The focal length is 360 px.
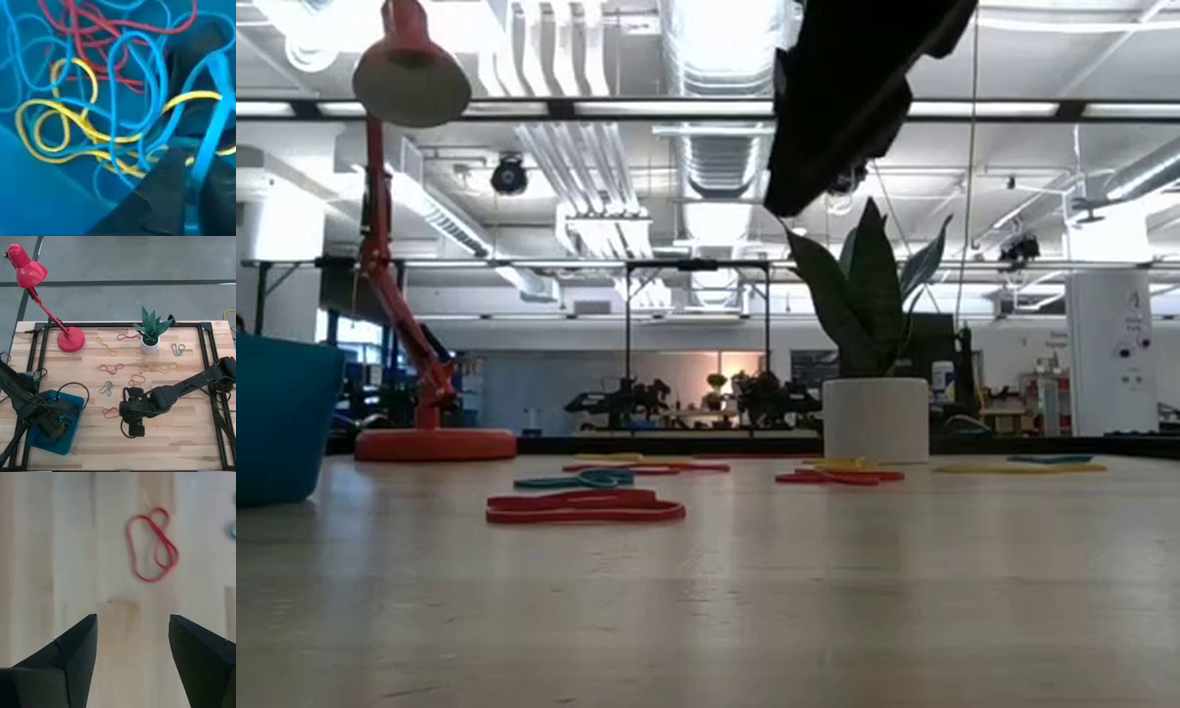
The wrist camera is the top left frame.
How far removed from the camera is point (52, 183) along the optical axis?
0.230 m

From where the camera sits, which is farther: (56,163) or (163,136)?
(56,163)

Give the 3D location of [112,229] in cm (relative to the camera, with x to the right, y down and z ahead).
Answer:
(-0.1, 1.8, 6.0)

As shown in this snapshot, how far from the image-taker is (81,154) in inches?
9.09

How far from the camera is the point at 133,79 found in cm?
20.6

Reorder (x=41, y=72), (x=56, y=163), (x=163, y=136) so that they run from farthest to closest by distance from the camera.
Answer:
(x=56, y=163) > (x=41, y=72) > (x=163, y=136)

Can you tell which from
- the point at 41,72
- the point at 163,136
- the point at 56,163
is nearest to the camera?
the point at 163,136

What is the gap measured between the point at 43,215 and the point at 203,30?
13.6 cm

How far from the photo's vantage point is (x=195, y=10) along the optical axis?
0.189m

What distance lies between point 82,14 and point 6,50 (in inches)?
2.01

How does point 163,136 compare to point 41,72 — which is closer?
point 163,136

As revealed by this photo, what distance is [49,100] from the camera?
0.214 m

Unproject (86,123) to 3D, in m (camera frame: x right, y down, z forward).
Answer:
(-0.018, 0.003, 0.215)

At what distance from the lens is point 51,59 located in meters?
0.213

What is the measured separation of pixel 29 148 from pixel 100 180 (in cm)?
4.9

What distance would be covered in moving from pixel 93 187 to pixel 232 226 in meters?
0.178

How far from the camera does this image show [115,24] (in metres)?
0.202

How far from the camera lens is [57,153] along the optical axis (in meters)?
0.228

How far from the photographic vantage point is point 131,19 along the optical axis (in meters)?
0.201

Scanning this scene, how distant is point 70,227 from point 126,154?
52 mm

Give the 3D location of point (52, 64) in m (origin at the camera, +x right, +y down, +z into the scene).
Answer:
(-0.038, -0.032, 0.214)

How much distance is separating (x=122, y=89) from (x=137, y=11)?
0.046m

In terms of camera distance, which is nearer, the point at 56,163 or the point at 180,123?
the point at 180,123
